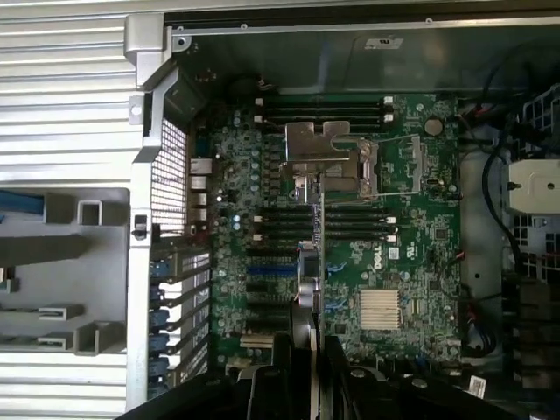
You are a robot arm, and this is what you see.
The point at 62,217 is 2 cm above the table.
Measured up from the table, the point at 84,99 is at 0 cm.
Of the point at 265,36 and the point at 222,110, the point at 222,110 is lower.
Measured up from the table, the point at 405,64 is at 7 cm.
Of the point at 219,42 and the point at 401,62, the point at 401,62 is lower.
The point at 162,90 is 15 cm above the table.
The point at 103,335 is 3 cm above the table.
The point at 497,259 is 0 cm above the table.
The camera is 41 cm above the table.
